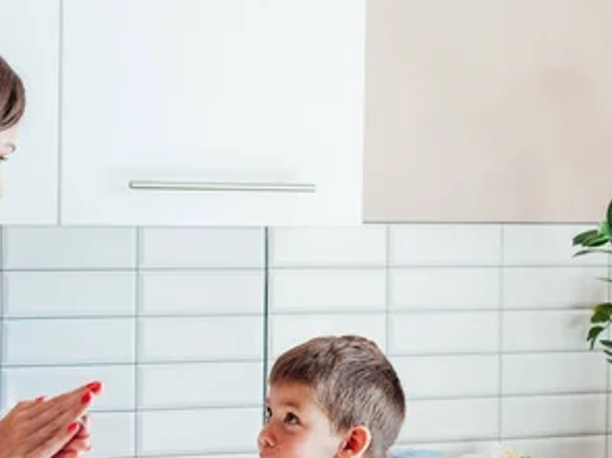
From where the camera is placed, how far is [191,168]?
2.47m

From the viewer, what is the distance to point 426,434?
310cm

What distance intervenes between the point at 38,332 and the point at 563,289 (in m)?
1.08

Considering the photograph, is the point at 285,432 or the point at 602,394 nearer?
the point at 285,432

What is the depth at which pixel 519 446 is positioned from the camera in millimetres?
3188

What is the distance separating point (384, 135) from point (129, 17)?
77 centimetres

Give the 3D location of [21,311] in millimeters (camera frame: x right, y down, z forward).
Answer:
(-504, 147, 2778)

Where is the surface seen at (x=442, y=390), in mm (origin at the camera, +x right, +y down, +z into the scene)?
(268, 318, 3122)

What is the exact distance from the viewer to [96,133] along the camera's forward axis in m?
2.41

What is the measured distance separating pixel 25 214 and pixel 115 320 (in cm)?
53

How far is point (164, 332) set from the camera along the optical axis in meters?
2.89

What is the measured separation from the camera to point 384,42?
305 centimetres

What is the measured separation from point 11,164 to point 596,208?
4.47 ft

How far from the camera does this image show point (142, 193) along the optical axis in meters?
2.44

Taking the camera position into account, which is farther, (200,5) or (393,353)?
(393,353)

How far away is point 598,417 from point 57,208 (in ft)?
4.51

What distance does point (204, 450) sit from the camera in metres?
2.93

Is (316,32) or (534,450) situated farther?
(534,450)

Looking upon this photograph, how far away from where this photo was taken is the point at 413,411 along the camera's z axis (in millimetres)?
3089

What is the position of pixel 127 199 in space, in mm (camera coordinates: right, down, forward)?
(-275, -45, 2427)

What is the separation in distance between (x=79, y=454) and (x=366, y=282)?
57.9 inches
